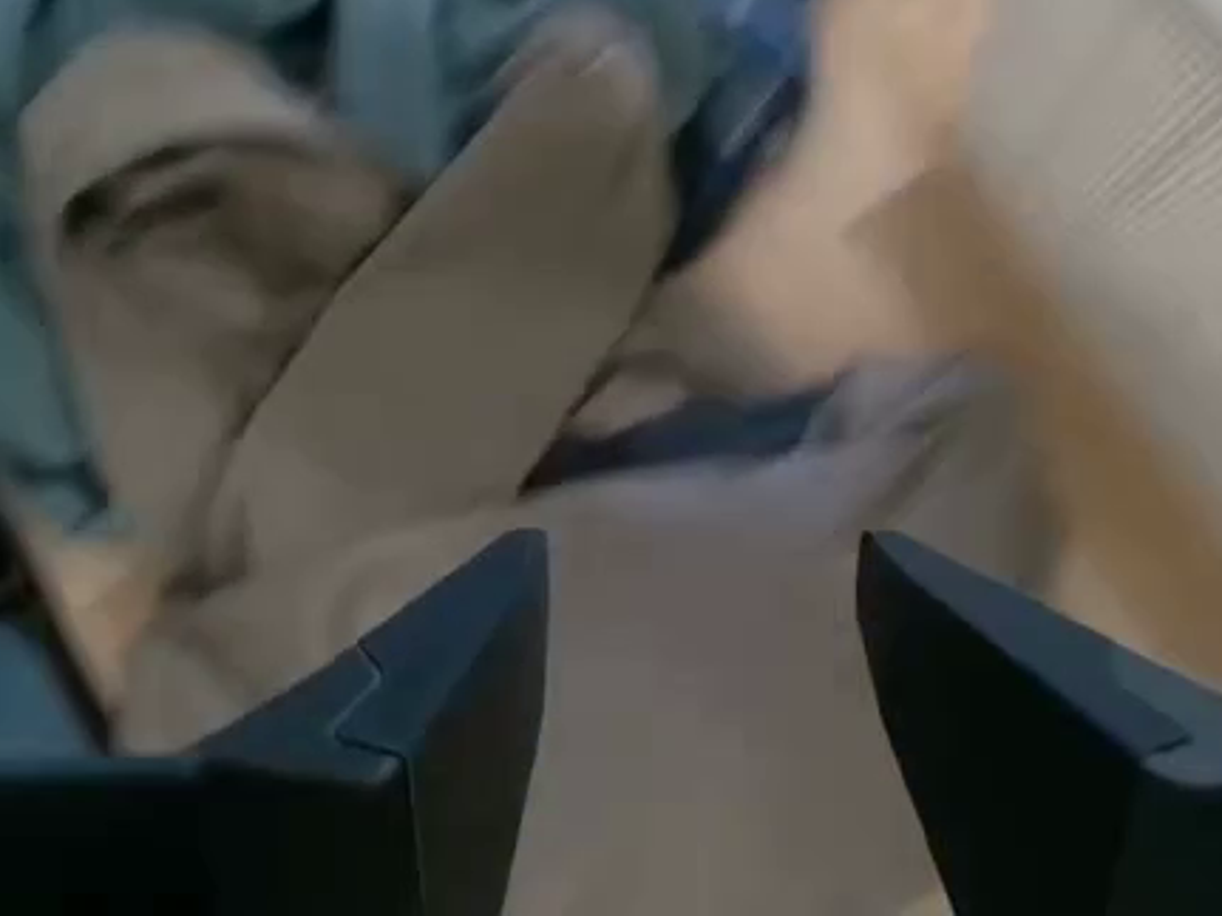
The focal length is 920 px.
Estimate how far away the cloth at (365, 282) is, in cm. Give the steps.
True span: about 23.2 cm
Endpoints: (62, 319), (661, 247)
Span in pixels = sqrt((661 - 62)^2 + (319 - 247)^2) = 603 px
Distance from the camera = focal length * true span / span in pixels = 920 * 23.2 / 603 = 35.4 cm
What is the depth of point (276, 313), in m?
0.35
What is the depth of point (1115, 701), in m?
0.07
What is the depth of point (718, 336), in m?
0.41
